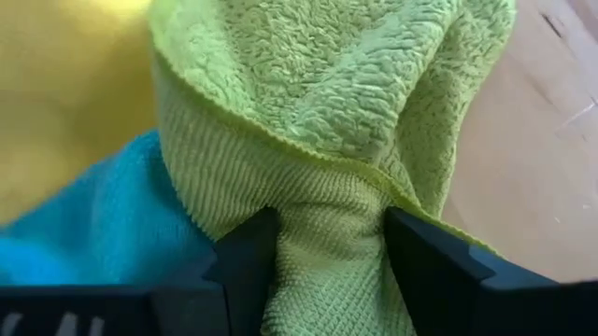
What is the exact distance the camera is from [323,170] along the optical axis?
98 millimetres

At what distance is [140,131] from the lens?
0.12 m

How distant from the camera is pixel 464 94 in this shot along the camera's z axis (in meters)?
0.11

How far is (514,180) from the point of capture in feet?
0.37

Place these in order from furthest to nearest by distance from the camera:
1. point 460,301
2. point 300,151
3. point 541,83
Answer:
point 541,83 → point 300,151 → point 460,301

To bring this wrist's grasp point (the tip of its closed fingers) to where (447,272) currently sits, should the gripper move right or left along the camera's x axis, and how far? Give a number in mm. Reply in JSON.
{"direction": "right", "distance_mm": 22}

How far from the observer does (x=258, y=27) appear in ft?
0.35

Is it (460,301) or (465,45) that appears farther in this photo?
(465,45)

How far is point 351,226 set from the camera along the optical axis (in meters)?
0.10

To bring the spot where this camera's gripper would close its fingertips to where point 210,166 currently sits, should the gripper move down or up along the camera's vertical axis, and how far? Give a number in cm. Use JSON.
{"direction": "up", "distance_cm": 1.9}

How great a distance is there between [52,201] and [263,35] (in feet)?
0.30

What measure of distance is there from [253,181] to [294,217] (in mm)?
18

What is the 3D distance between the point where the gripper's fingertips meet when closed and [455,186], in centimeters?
4.8

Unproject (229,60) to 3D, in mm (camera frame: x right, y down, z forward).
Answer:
(-25, -37, 104)

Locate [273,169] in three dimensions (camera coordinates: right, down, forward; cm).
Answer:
(-1.0, 0.0, 9.8)

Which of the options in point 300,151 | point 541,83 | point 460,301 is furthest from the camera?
point 541,83

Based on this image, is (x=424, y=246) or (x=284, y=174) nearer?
(x=424, y=246)

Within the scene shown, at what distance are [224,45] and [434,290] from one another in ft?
0.32

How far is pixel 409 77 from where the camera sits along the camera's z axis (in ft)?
0.32

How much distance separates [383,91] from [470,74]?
0.122 feet

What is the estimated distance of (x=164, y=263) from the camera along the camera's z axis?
9.6 cm

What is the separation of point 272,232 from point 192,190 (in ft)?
0.10

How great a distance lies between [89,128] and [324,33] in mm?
97

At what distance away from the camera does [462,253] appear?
0.230 ft

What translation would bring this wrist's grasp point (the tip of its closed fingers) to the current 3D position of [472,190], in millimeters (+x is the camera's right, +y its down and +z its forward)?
(52, -11, 3)

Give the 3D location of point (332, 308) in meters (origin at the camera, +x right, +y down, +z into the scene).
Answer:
(0.009, 0.043, 0.094)
